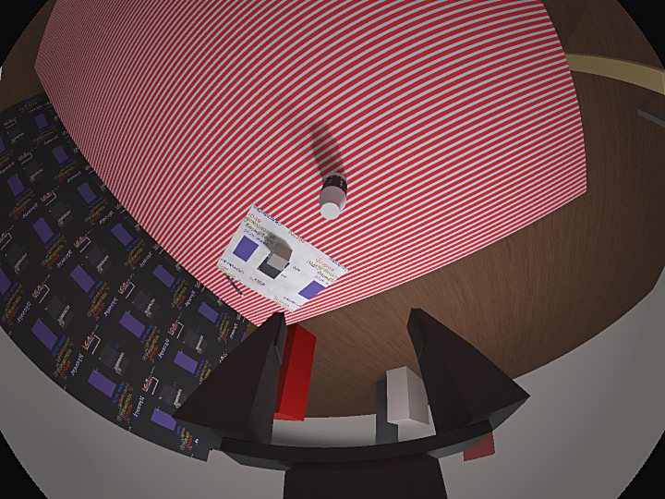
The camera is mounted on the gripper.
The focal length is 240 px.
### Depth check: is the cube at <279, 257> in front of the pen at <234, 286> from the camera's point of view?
yep

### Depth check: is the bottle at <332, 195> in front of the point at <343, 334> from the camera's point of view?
yep

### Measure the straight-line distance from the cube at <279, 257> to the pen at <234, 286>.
24.5 centimeters

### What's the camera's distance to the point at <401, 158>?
39.9 centimeters

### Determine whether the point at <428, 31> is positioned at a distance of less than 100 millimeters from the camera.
nope

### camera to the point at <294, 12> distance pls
24.2 centimeters

